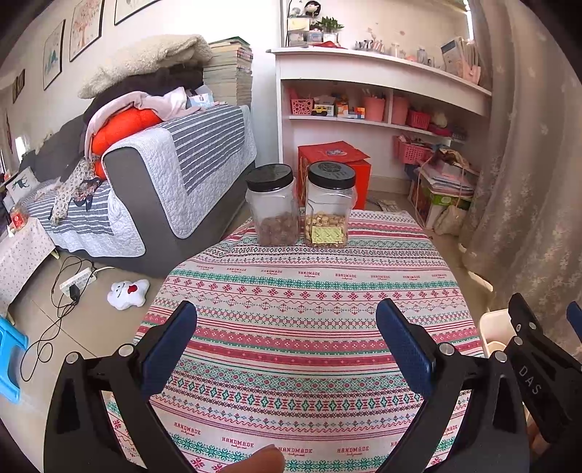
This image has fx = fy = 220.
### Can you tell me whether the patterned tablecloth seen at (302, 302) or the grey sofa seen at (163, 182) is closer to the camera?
the patterned tablecloth

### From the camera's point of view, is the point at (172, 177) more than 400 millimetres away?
yes

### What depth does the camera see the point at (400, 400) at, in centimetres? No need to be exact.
about 22 centimetres

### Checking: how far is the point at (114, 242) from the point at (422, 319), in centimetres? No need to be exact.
about 87 centimetres

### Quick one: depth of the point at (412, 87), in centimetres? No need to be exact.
about 58 centimetres

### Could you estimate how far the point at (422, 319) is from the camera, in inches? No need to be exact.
about 13 inches

